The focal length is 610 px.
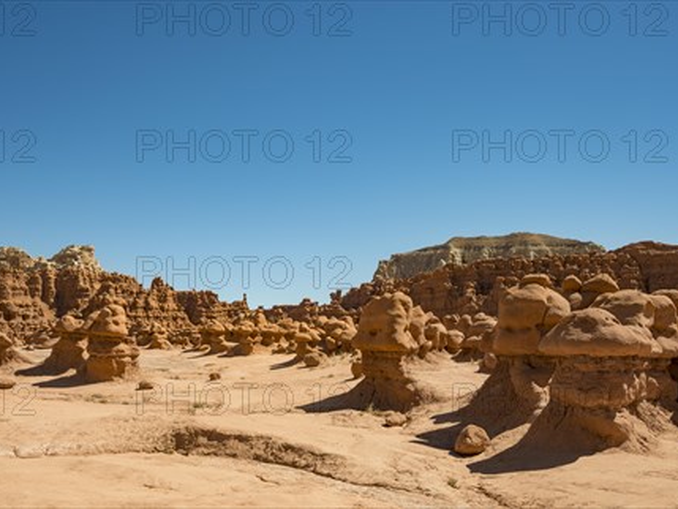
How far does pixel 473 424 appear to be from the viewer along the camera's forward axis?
39.8ft

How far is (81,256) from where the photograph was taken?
66674 millimetres

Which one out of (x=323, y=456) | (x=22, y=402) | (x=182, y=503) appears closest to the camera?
(x=182, y=503)

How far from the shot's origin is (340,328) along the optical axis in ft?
106

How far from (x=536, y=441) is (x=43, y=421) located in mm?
9357

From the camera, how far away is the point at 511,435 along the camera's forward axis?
11.1 m

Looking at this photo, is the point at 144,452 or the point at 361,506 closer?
the point at 361,506

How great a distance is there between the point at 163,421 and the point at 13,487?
383 cm

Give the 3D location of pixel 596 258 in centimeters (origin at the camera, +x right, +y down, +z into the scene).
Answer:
(1963, 31, 4871)

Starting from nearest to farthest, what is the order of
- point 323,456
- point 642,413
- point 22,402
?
point 323,456 < point 642,413 < point 22,402

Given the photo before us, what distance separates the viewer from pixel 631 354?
9855 mm

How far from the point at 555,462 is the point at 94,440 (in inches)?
292

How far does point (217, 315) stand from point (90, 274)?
12882mm

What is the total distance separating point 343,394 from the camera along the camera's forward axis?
16.6 metres

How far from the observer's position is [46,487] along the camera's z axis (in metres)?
7.17

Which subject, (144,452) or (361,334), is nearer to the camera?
(144,452)

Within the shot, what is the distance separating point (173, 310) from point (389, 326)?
49673mm

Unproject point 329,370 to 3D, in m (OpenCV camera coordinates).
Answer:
(-0.39, 4.56, 24.09)

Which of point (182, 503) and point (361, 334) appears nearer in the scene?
point (182, 503)

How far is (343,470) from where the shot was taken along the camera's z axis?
29.9 feet

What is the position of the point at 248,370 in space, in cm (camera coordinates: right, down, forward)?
(-415, 535, 2796)

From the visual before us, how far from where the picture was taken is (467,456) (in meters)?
10.8

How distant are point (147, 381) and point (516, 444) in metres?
13.5
